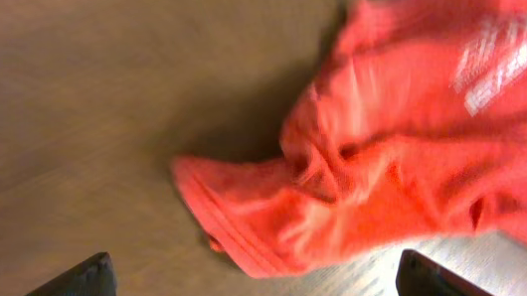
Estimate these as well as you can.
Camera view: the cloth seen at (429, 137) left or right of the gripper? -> right
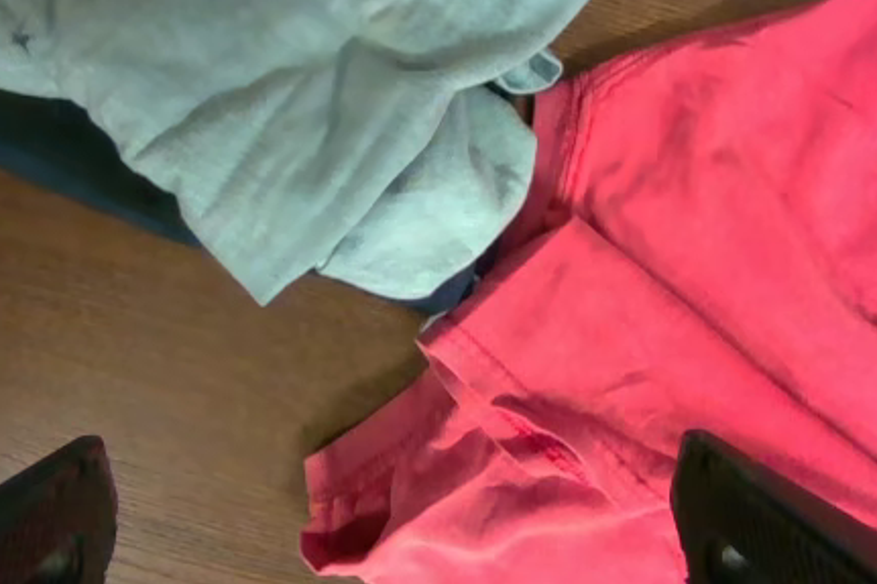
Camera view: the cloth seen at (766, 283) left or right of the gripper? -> right
